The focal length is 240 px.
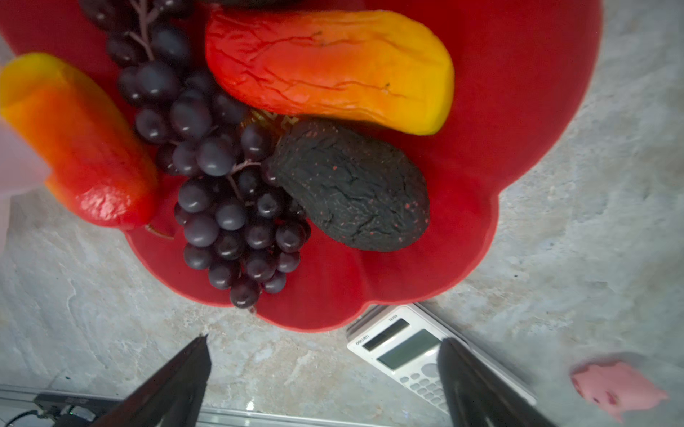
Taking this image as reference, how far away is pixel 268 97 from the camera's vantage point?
11.0 cm

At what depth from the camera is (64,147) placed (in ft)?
0.32

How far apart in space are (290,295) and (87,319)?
304 millimetres

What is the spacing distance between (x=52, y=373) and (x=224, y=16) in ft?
1.91

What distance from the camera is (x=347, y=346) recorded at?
0.23 metres

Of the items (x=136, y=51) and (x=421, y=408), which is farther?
(x=421, y=408)

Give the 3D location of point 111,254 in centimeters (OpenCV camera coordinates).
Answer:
(-22.8, 3.8, 22.3)

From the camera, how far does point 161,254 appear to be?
0.16 metres

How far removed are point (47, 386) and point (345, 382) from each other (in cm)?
52.6

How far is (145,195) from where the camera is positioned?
0.404 feet

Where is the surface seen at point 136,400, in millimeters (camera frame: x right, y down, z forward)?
(-55, 47, 61)

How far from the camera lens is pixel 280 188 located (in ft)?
0.47

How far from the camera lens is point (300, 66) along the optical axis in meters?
0.10

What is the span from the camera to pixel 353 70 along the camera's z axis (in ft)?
0.33

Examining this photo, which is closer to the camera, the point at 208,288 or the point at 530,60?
the point at 530,60

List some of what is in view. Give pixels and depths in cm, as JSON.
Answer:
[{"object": "red plate", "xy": [522, 91], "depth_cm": 10.6}]

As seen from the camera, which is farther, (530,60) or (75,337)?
(75,337)

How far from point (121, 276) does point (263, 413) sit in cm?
25.3
